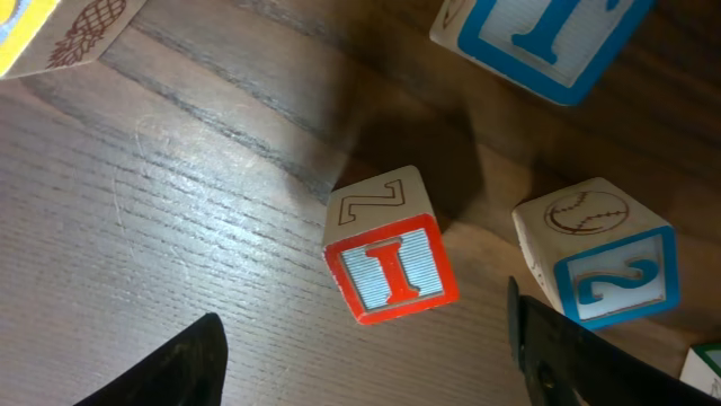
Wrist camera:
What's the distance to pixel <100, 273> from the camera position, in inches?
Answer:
5.4
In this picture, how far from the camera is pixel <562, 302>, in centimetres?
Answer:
10.1
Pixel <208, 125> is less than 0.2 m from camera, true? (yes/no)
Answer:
Yes.
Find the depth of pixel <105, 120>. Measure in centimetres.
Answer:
10.8
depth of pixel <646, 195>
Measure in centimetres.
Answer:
11.9
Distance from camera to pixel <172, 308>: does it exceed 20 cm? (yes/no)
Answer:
No.
